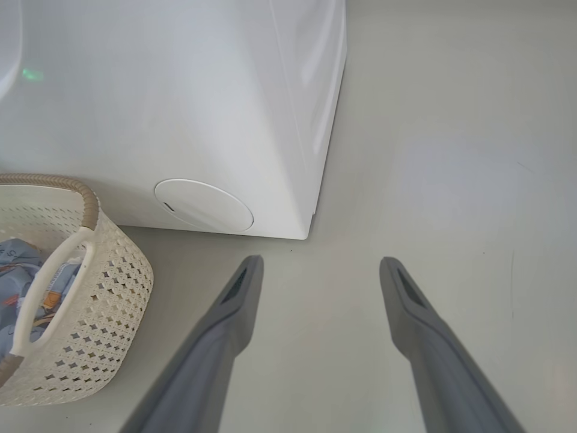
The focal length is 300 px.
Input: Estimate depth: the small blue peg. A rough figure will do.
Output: I don't see any small blue peg in this image.
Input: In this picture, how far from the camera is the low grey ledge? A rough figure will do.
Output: I don't see a low grey ledge.
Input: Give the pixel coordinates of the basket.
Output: 107,288
